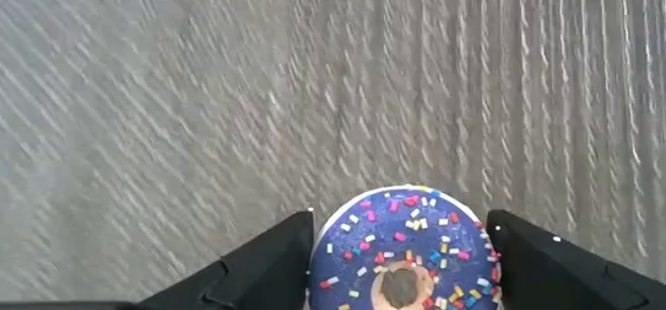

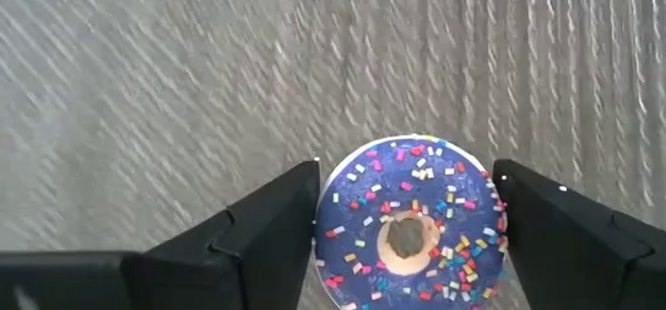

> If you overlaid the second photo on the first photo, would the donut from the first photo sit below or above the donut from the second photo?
below
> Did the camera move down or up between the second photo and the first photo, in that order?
up
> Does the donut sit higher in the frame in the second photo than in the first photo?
yes
